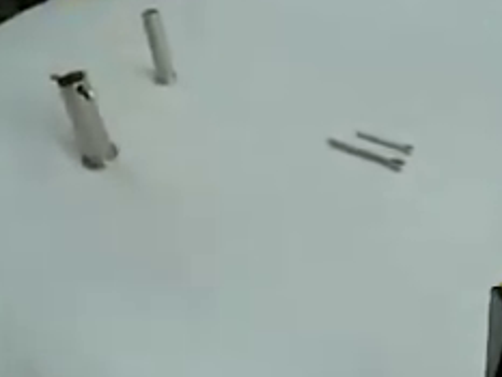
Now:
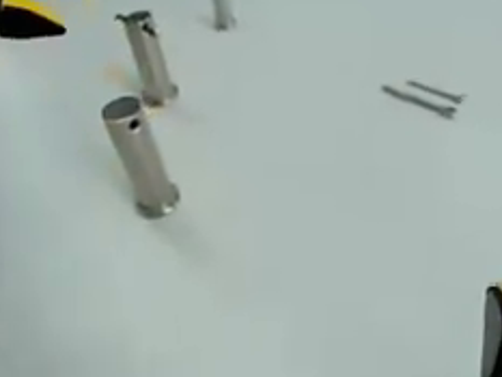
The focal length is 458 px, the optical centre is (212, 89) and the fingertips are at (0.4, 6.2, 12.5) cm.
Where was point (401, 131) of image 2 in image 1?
[349, 185]
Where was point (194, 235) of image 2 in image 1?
[150, 288]
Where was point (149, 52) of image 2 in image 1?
[86, 116]
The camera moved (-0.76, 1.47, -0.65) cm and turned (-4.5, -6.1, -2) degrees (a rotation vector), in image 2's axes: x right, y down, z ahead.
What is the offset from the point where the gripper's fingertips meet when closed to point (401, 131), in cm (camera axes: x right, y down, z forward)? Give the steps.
Match in image 1: (349, 185)
Lens distortion: too large to triangulate
Depth by eye ≈ 25.0 cm
Right of the camera ≈ 11.0 cm
Down from the camera ≈ 2.4 cm
From the fingertips = (right, down, depth) - fingertips = (11.0, 2.4, 25.0) - (0.4, 6.2, 12.5) = (10.6, -3.8, 12.5) cm
Would the fingertips close on that exact spot? no
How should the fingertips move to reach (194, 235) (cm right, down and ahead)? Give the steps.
Match in image 1: (150, 288)
Lens distortion: too large to triangulate
Depth by eye ≈ 22.0 cm
Right of the camera ≈ -0.9 cm
Down from the camera ≈ 7.3 cm
From the fingertips = (right, down, depth) - fingertips = (-0.9, 7.3, 22.0) - (0.4, 6.2, 12.5) = (-1.3, 1.1, 9.5) cm
Would the fingertips close on that exact spot? no
